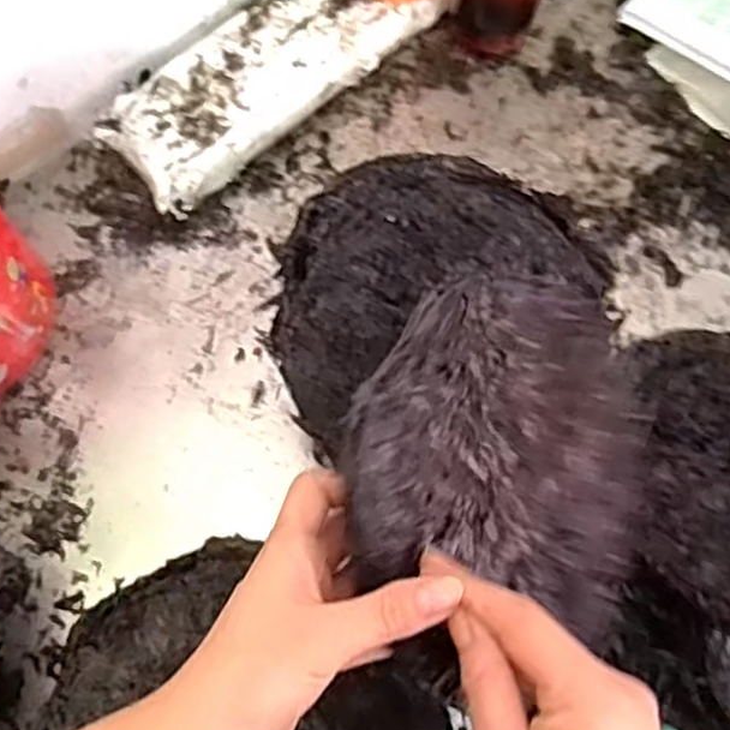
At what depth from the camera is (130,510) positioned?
2.097 ft

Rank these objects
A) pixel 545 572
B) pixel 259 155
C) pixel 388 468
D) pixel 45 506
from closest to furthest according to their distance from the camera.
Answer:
1. pixel 388 468
2. pixel 545 572
3. pixel 45 506
4. pixel 259 155

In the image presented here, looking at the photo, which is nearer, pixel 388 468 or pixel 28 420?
pixel 388 468

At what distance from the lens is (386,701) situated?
506mm

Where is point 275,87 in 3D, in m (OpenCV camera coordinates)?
(-0.074, -0.229, 0.715)

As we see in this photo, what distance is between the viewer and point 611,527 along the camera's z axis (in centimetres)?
44.6

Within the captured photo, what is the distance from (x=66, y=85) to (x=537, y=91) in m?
0.394

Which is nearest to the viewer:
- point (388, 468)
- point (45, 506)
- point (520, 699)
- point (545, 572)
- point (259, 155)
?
point (520, 699)

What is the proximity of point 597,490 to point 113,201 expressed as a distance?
0.479 meters

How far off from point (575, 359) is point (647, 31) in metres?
0.433

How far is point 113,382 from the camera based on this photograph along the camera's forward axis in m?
0.671

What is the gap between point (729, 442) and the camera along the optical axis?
1.919ft

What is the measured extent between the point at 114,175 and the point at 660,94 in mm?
471

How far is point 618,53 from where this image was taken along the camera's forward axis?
761mm

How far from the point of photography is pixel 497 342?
0.401 meters

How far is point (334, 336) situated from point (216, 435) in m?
0.148

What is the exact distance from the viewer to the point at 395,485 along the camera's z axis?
1.163ft

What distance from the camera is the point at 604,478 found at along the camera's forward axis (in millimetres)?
445

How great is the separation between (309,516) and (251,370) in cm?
32.1

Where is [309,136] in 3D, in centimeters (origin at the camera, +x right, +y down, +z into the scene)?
(-4.8, -19.6, 74.2)

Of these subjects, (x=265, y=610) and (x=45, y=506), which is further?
(x=45, y=506)

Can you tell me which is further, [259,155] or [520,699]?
[259,155]

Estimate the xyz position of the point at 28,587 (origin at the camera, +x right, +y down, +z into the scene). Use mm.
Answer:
(-243, 160, 622)
